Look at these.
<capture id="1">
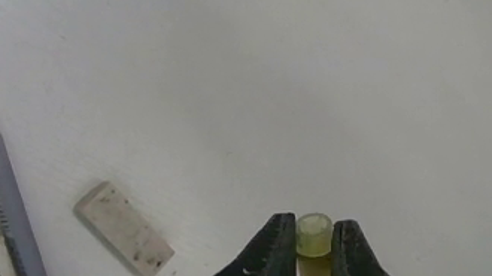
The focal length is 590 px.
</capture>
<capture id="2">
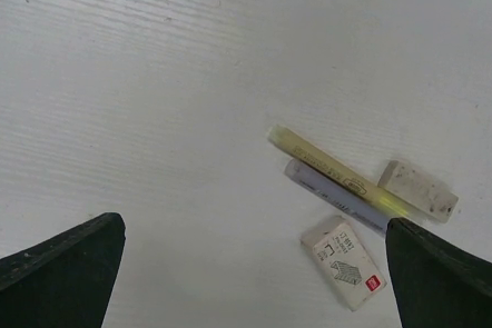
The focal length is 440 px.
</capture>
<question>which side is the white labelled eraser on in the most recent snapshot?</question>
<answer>Right.</answer>
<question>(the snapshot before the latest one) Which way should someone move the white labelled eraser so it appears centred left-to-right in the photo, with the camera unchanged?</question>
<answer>Right.</answer>
